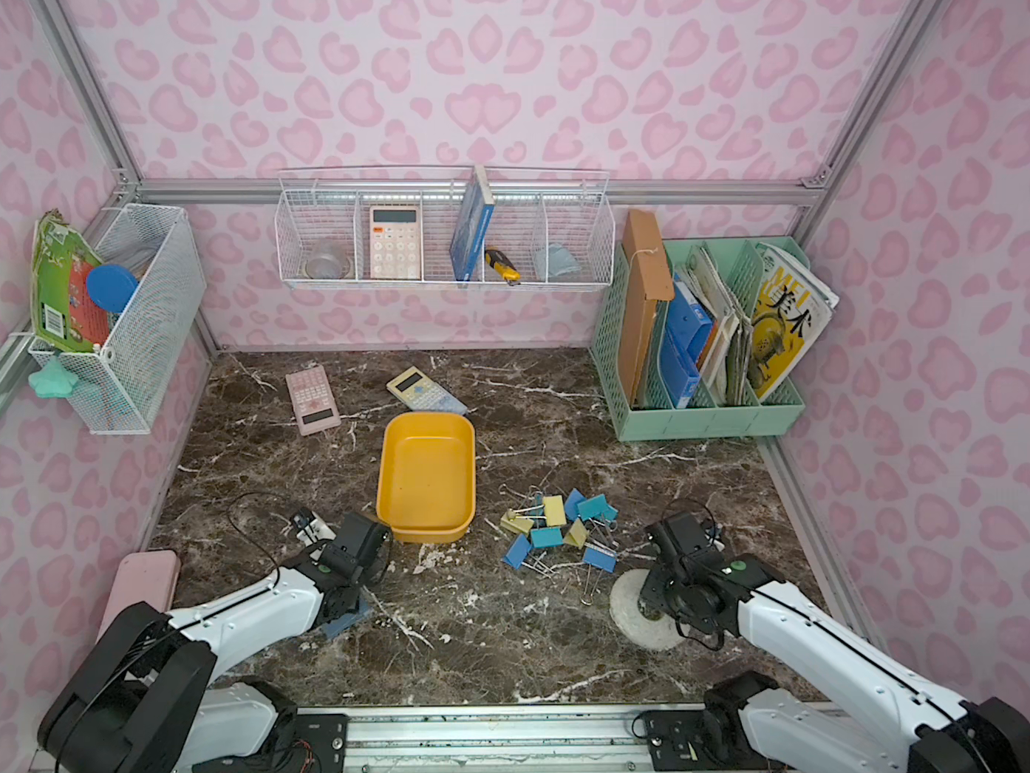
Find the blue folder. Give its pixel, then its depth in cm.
(687, 328), 98.4 cm
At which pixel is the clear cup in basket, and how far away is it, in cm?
(320, 267), 98.0 cm
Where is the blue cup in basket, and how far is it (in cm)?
(554, 261), 103.4 cm
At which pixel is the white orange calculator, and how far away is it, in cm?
(394, 247), 96.3 cm
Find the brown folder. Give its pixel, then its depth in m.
(646, 280), 0.855 m
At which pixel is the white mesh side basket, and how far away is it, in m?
(162, 247), 0.837 m
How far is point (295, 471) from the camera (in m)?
1.038
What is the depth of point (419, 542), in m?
0.937
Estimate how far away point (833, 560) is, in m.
0.961
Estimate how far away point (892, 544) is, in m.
0.866
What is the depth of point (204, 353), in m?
1.243
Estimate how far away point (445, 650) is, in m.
0.831
